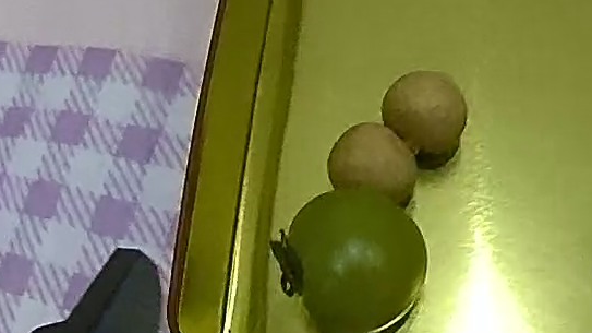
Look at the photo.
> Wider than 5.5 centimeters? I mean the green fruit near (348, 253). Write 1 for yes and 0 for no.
0
